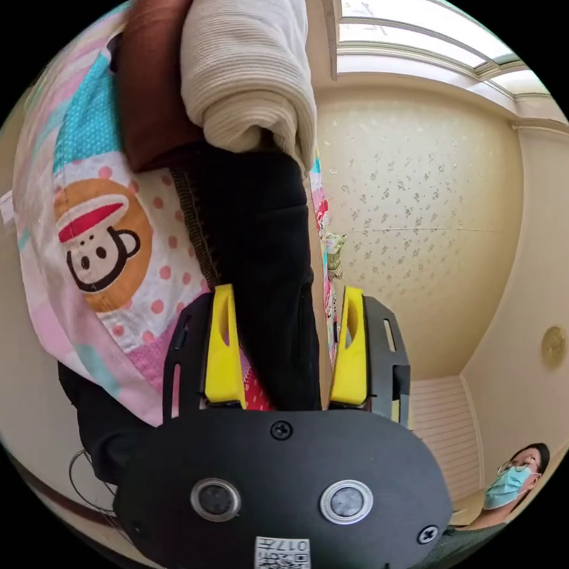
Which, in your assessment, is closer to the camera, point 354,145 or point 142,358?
point 142,358

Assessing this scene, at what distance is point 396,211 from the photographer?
1.909m

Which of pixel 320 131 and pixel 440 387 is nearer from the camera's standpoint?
pixel 320 131

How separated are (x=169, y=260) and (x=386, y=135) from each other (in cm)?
251.5

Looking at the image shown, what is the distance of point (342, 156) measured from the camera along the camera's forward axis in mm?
1753

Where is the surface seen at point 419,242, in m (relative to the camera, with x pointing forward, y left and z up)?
(1.996, -1.793, 0.571)

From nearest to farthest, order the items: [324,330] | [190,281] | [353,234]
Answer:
[190,281]
[324,330]
[353,234]

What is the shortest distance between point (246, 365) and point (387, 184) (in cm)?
238.5

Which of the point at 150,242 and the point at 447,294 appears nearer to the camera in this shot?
the point at 150,242

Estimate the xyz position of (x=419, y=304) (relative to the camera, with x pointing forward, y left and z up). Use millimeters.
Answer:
(2414, -2141, -314)

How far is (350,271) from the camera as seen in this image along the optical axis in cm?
244.5

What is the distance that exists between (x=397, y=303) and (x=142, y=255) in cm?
305.6

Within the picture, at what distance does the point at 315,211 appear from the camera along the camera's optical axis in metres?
1.270

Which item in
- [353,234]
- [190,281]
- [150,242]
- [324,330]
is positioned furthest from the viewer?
[353,234]

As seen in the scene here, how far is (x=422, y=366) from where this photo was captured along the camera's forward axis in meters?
2.989

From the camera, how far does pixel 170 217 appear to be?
0.482 feet

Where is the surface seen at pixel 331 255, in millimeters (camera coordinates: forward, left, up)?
(2005, -533, 330)

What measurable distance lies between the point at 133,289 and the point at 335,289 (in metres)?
2.664

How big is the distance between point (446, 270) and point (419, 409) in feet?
9.267

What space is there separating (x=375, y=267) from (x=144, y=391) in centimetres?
262.2

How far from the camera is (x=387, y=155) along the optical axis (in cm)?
160.5

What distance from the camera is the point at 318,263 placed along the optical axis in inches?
46.80

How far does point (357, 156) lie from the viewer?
1707mm
